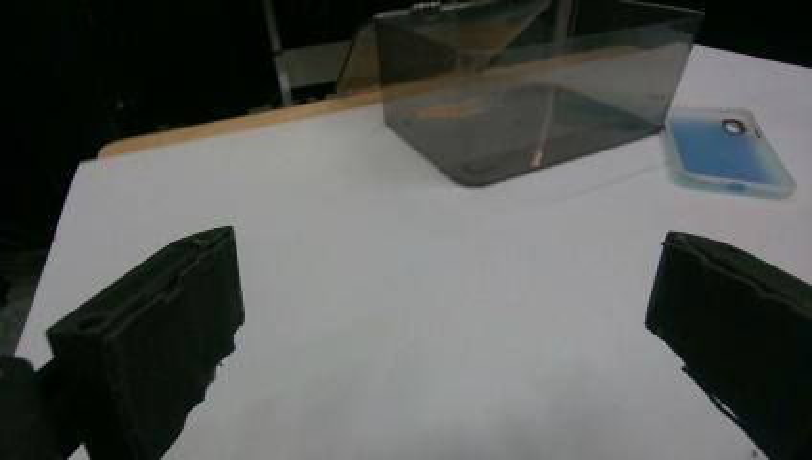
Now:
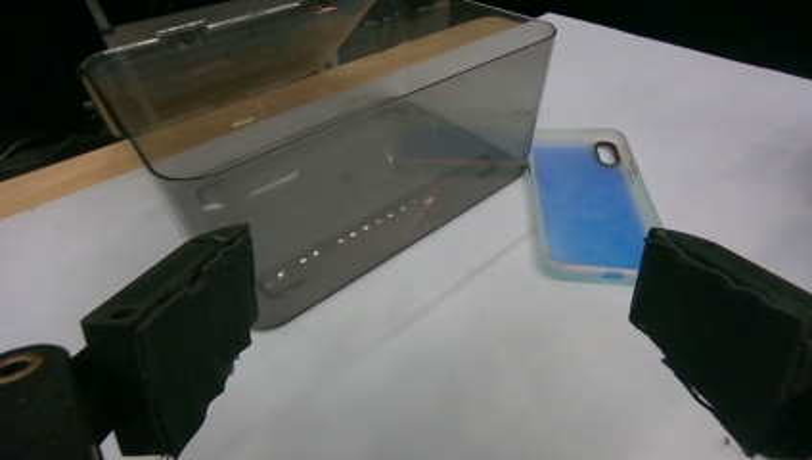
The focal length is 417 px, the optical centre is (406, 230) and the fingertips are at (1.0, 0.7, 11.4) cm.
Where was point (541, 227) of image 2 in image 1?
[675, 160]
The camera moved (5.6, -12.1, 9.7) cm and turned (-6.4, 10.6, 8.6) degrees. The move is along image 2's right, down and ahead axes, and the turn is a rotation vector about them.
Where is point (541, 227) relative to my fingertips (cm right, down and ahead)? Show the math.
In image 1: (675, 160)
Lens distortion: small
Corrected for the turn = (675, 160) rotated by (6.4, -10.6, -8.6) degrees = (567, 88)
Disparity in y = 88 - 227 = -139 px
Pixels from centre = 88 - 230 = -142 px
Depth = (focal length × move down - pixels from centre × move ahead) / disparity = (417 × (-12.1) - (-142) × 9.7) / (-139) = (-5045.7 - (-1377.4)) / (-139) = -3668.3 / (-139) = 26.4 cm
Right of the camera = (x - centre x) × depth / focal length = (541 - 406) × 26.4 / 417 = 8.5 cm
Down from the camera = (y - centre y) × depth / focal length = (227 - 230) × 26.4 / 417 = -0.2 cm
Offset = (right, down, depth) - fingertips = (8.5, -0.2, 26.4) - (1.0, 0.7, 11.4) = (7.5, -0.9, 15.0) cm
Would the fingertips close on that exact spot? no
